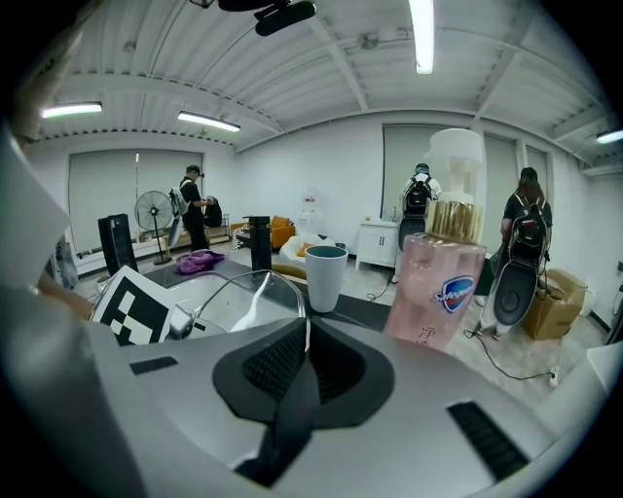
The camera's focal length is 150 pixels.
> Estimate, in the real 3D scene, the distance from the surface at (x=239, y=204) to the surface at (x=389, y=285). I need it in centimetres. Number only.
438
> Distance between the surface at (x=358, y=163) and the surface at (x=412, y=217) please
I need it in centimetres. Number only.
148
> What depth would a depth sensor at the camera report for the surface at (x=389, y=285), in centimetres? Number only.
183
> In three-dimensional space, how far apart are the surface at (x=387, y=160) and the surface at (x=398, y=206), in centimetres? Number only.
83
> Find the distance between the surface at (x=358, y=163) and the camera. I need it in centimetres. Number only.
240
